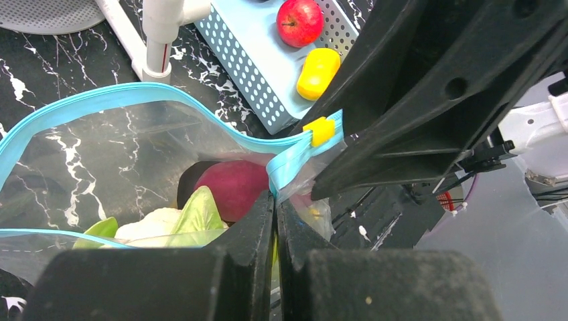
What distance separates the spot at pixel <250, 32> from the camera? 48.4cm
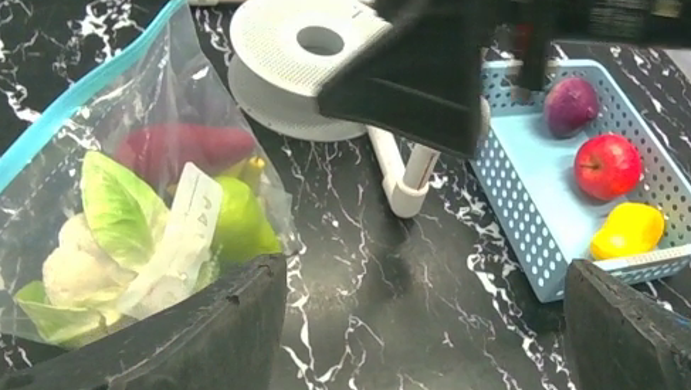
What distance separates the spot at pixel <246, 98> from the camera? 70.7cm
